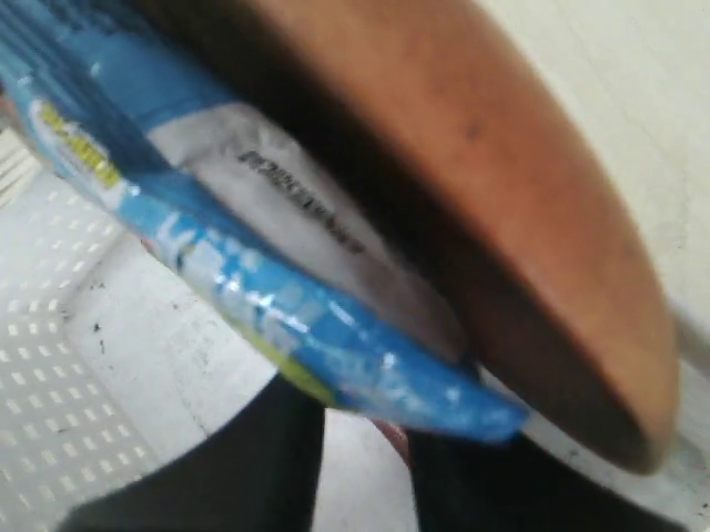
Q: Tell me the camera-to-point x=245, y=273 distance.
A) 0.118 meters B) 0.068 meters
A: B
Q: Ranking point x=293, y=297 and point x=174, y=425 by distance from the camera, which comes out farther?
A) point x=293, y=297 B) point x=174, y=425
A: B
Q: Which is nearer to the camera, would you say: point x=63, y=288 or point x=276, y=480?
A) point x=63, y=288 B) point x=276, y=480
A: B
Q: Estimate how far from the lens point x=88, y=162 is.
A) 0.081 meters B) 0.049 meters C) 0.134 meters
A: A
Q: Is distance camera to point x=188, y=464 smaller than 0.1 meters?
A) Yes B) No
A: A
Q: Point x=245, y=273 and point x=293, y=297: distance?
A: 0.007 meters
